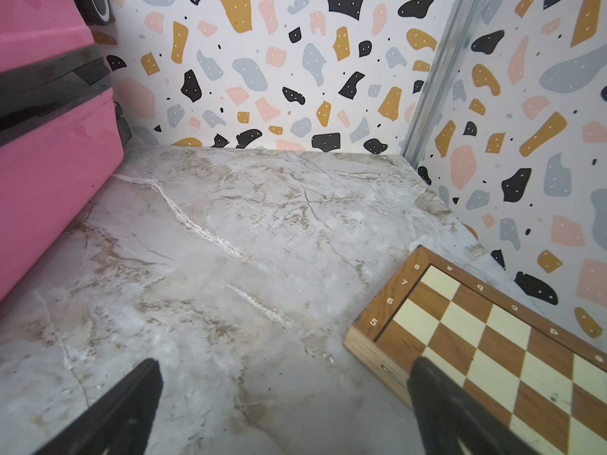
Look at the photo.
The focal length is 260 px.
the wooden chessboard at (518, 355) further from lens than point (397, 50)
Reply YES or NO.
NO.
